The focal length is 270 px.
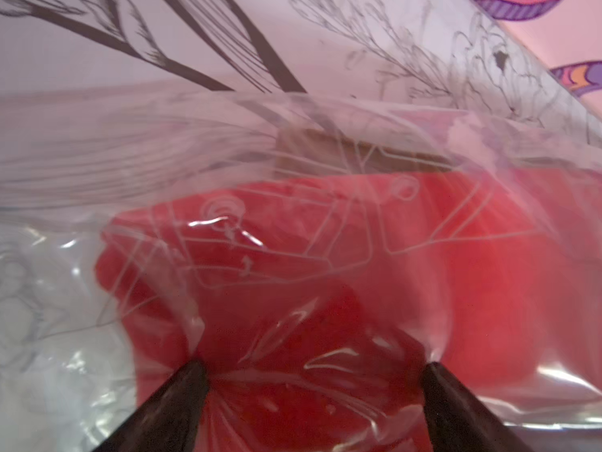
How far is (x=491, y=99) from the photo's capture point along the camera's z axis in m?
0.18

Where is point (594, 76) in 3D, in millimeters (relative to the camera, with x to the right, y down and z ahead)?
(259, -123, 224)

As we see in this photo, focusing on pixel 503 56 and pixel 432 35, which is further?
pixel 503 56

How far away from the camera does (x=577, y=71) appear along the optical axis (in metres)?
0.22

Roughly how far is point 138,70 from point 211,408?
0.12 m

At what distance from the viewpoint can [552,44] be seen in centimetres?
20.6

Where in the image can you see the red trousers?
(504,259)

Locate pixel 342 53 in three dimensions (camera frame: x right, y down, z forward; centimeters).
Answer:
(2.2, -8.7, 14.4)

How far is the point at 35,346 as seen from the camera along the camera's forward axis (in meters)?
0.10

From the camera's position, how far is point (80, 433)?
4.13 inches

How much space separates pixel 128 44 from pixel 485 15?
223 millimetres

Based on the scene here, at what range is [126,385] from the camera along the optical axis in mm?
106

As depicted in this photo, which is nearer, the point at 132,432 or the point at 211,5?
the point at 132,432

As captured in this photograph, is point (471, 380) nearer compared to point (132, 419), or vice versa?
point (132, 419)

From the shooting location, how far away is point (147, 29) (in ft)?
0.38

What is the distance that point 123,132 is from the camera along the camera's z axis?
11.1 cm

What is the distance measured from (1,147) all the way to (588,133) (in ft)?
1.24

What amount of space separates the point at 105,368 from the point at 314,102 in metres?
0.14
